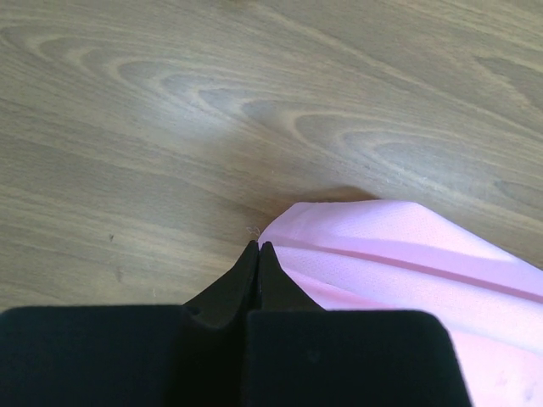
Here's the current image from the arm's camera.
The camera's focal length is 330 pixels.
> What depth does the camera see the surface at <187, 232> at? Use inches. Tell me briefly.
Somewhere near 8.8 inches.
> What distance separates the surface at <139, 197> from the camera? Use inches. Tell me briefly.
Looks like 8.5 inches.
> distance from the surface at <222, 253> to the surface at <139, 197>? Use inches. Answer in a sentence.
That's roughly 2.6 inches.
